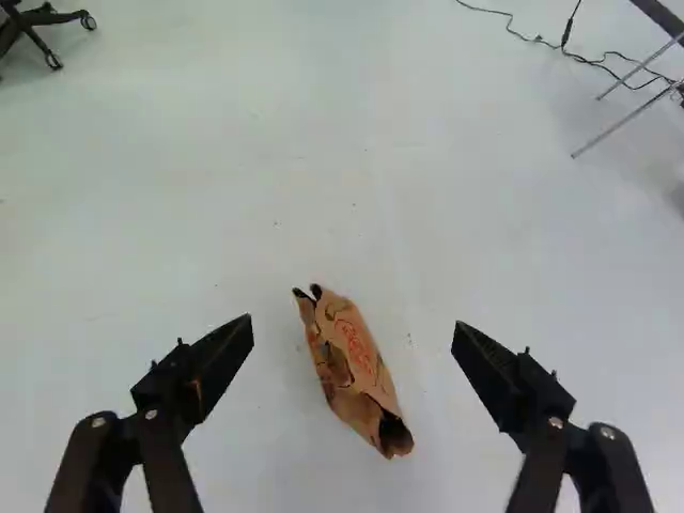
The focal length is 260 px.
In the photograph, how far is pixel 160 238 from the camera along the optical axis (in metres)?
0.944

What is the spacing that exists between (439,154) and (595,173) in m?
0.695

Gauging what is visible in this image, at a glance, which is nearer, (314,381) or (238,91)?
(314,381)

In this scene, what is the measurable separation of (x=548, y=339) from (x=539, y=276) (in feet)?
0.731

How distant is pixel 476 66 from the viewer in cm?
135.2

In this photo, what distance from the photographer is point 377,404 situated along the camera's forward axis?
46.6 centimetres

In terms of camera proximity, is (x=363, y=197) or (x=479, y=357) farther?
(x=363, y=197)

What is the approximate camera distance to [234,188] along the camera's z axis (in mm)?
1034

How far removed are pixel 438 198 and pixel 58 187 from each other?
1.567m

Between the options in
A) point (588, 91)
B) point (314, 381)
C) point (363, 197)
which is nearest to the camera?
point (314, 381)

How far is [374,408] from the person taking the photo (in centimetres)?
47.2

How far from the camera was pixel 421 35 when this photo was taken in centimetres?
144.7

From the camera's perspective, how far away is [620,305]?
88.4 cm

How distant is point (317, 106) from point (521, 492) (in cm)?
143.1

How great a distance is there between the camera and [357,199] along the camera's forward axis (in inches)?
40.40

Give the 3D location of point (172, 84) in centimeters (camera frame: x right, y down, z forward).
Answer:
(-89.7, -91.0, 125.8)

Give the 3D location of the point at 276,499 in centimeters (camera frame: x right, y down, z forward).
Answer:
(-20.1, 62.1, 66.7)

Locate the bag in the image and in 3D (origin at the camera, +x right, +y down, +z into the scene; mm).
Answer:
(354, 362), at (5, 190, 504)
